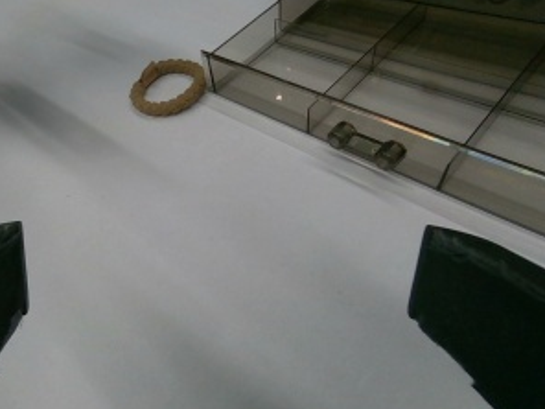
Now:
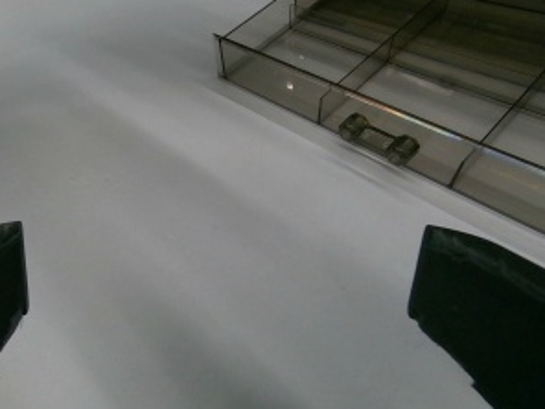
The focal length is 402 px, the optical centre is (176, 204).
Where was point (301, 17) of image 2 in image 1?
[285, 31]
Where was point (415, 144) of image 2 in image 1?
[401, 149]
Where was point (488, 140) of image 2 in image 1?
[472, 142]
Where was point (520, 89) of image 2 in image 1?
[499, 91]
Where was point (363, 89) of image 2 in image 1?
[349, 98]
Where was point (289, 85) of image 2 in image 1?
[278, 96]
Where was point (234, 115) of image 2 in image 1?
[226, 128]
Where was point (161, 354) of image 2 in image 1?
[163, 367]
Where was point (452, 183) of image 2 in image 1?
[439, 185]
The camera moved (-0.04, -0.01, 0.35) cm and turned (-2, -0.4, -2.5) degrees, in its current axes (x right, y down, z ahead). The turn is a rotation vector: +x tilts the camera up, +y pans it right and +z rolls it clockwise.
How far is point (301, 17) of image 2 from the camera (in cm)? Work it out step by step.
Same point in image 1: (285, 31)
Lens distortion: small
With the camera's turn undone = (285, 31) rotated by (2, 0.4, 2.5) degrees = (298, 19)
Shift in x = 298 − 301 = -3 px, too small to triangulate
Estimated depth ≈ 28.6 cm
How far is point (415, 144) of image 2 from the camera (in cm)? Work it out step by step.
Same point in image 1: (401, 149)
Lens distortion: small
With the camera's turn undone = (401, 149) rotated by (2, 0.4, 2.5) degrees = (408, 144)
Shift in x = 408 − 415 = -7 px, too small to triangulate
Estimated depth ≈ 17.7 cm
